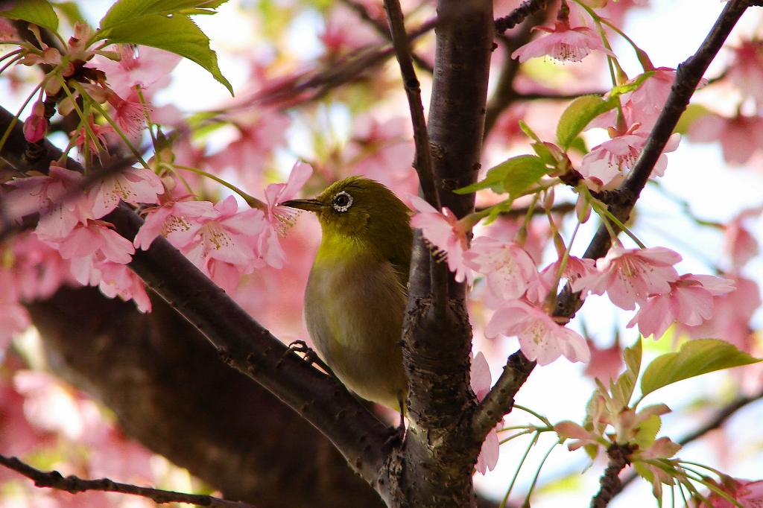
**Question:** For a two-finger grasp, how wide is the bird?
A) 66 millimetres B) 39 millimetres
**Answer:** B

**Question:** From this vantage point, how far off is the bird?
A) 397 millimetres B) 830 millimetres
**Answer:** A

